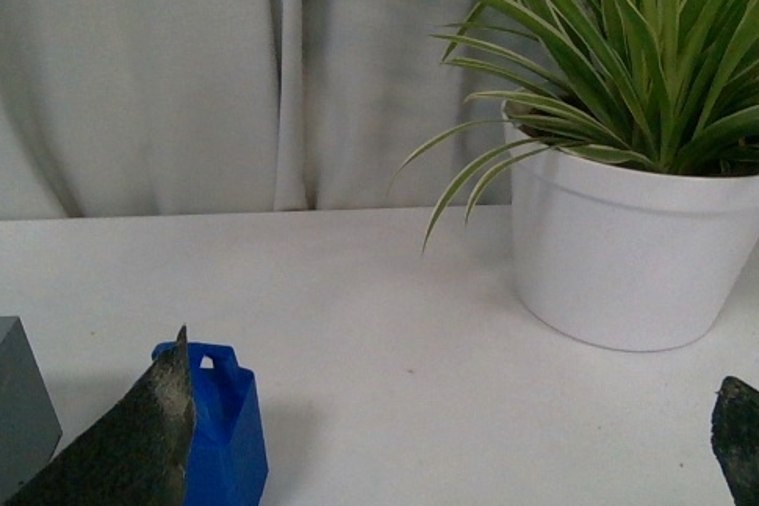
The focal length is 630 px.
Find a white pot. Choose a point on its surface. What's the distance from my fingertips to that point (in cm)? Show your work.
Where the fingertips would meet: at (439, 390), depth ~ 10.0 cm
White pot: at (639, 238), depth ~ 34.7 cm
Ahead = object depth - fingertip depth = 34.7 - 10.0 = 24.7 cm
Right of the fingertips ~ 13.1 cm
Down from the fingertips ~ -2.9 cm
Total distance = sqrt(ahead**2 + right**2 + down**2) = sqrt(24.7**2 + 13.1**2 + (-2.9)**2) = 28.1 cm
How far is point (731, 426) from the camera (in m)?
0.094
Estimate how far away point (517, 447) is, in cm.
33.0
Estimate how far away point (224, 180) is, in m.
0.549
